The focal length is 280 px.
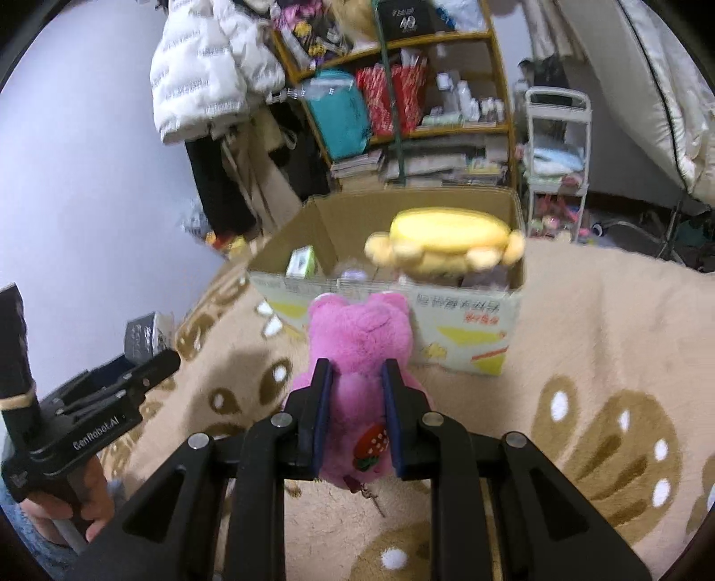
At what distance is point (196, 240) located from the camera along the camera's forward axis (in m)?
1.11

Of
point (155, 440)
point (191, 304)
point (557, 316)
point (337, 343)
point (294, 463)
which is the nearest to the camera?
point (294, 463)

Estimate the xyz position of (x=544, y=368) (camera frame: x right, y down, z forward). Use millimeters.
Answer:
(179, 68, 212)

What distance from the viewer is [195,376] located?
342mm

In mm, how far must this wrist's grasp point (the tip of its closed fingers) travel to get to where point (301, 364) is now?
184

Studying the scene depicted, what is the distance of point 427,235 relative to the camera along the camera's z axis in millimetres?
168

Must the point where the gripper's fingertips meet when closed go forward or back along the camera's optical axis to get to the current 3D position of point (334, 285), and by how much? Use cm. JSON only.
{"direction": "forward", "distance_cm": 8.0}

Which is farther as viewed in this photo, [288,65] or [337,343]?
[288,65]

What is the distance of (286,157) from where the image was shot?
1.01m

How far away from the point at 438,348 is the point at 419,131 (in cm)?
82.4

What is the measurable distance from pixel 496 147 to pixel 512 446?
3.317 ft

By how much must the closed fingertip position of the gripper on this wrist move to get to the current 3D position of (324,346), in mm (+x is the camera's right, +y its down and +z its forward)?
(-16, -13, 1)

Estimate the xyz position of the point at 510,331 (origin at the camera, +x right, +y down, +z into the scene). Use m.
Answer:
(0.110, 0.025, 0.174)

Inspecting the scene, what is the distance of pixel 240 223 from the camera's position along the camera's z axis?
1.02 meters

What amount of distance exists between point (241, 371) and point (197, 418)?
9.2cm

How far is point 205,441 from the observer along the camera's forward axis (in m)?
0.06

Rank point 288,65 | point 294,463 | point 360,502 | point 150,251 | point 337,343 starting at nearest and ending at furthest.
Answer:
point 294,463
point 337,343
point 360,502
point 288,65
point 150,251

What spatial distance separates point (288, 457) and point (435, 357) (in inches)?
7.60

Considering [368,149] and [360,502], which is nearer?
[360,502]

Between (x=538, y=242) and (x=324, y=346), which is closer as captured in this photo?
(x=324, y=346)

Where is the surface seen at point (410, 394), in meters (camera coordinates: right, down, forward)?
(0.019, 0.035, 0.093)

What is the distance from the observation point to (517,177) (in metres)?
0.76

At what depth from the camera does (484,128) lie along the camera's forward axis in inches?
27.03

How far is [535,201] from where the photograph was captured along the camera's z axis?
82.9 centimetres

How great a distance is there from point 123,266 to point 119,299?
0.465 feet

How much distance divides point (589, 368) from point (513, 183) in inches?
32.65

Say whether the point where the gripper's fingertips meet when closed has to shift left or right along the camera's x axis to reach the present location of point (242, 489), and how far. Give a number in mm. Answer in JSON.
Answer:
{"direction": "left", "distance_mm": 27}
